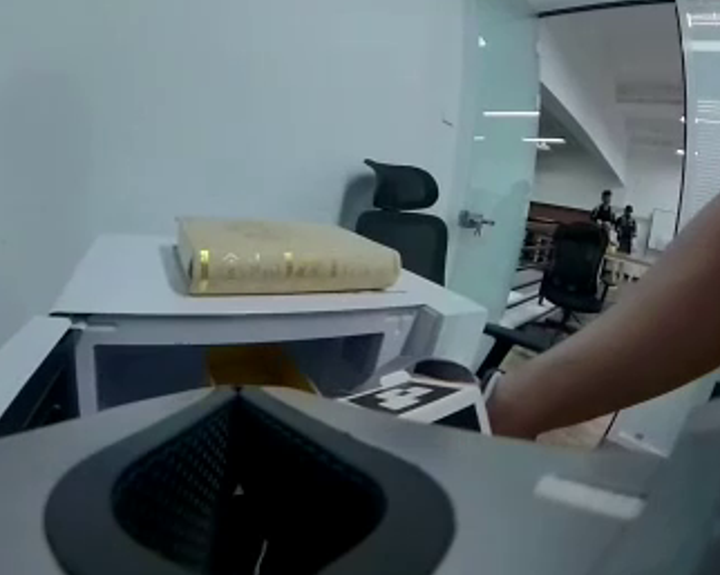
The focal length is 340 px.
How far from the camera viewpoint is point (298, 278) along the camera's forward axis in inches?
11.99

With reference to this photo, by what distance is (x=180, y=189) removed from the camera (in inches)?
29.03

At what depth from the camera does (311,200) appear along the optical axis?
104.2 centimetres

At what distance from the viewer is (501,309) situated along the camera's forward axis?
7.362ft

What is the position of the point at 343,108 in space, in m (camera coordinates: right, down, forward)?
(-0.029, -0.576, 1.016)

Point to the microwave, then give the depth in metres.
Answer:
(249,330), 0.269 metres

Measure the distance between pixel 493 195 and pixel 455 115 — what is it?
50.0 cm

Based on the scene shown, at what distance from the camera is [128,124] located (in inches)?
23.29

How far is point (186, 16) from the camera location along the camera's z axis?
0.589 m

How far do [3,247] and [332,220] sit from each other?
3.160ft

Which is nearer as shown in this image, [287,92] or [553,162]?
[287,92]

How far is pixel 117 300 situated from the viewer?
0.695 feet

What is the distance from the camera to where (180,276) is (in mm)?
290

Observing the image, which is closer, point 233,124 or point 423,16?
point 233,124

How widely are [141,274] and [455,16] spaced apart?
170.9 cm

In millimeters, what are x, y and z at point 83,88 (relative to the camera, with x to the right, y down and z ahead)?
(-585, -436, 487)

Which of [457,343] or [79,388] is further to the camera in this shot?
[457,343]

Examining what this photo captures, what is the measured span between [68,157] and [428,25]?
1.413 m
